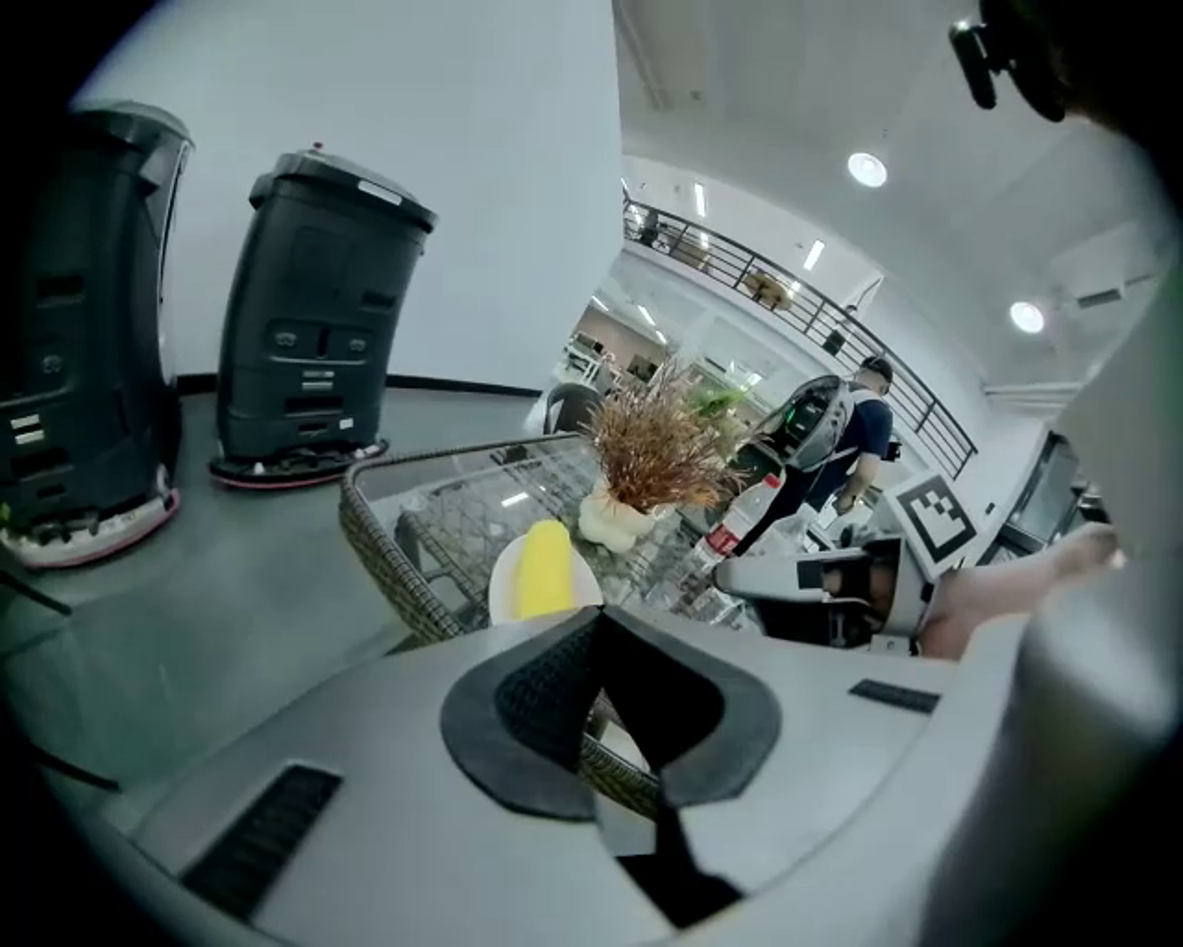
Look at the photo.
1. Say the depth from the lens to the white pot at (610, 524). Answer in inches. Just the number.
15
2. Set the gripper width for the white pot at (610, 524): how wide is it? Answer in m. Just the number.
0.09
